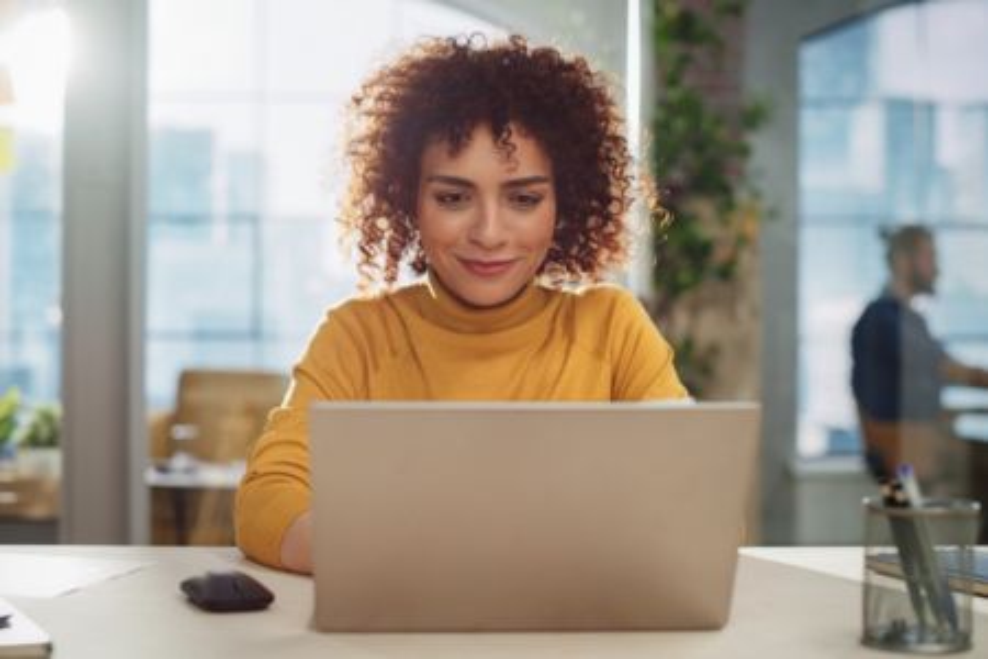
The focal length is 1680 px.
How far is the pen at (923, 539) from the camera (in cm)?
155.7
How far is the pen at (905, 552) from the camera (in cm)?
155.5
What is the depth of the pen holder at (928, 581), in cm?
157.2
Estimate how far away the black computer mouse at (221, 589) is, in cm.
175.2
